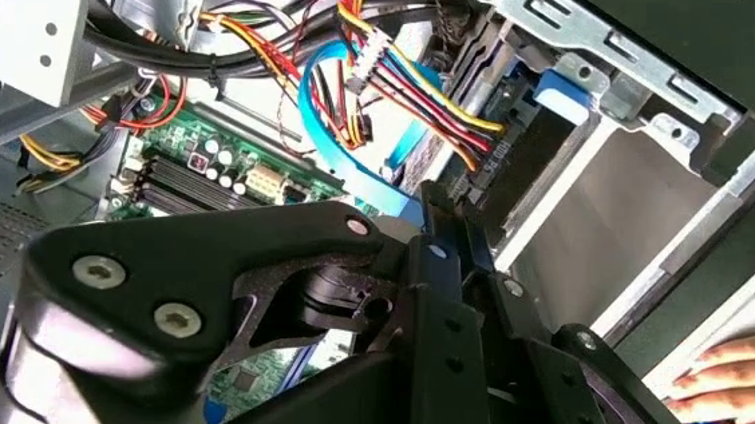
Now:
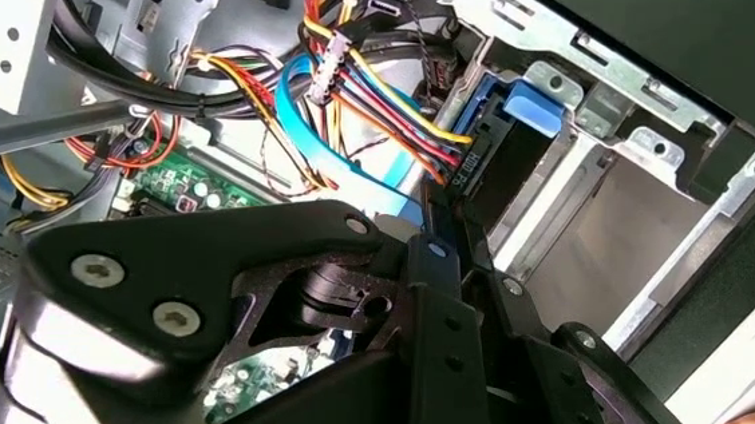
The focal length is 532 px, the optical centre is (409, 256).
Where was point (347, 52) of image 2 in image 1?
[387, 48]
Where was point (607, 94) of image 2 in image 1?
[631, 80]
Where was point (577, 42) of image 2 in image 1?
[609, 40]
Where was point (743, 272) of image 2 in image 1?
[745, 246]
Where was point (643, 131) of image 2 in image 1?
[663, 118]
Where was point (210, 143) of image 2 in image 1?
[218, 98]
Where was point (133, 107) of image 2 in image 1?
[142, 69]
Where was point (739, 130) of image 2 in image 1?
[752, 121]
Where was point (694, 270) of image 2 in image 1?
[701, 244]
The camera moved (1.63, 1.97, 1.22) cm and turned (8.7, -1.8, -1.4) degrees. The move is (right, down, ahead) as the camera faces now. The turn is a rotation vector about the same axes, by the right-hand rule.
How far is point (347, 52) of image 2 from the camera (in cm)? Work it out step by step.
In image 1: (387, 48)
Lens distortion: small
Corrected for the turn = (387, 48) rotated by (-8.7, 1.8, 1.4) degrees = (408, 136)
Parallax in y = 136 - 52 = 84 px
Pixels from centre = 136 - 256 = -120 px
Depth = (focal length * move down - pixels from centre * move ahead) / parallax = (532 * 1.97 - (-120) * 1.22) / 84 = (1048.04 - (-146.4)) / 84 = 1194.44 / 84 = 14.2 cm
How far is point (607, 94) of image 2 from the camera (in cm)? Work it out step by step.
In image 1: (631, 80)
Lens distortion: small
Corrected for the turn = (631, 80) rotated by (-8.7, 1.8, 1.4) degrees = (645, 170)
Parallax in y = 170 - 94 = 76 px
Pixels from centre = 170 - 256 = -86 px
Depth = (focal length * move down - pixels from centre * move ahead) / parallax = (532 * 1.97 - (-86) * 1.22) / 76 = (1048.04 - (-104.92)) / 76 = 1152.96 / 76 = 15.2 cm
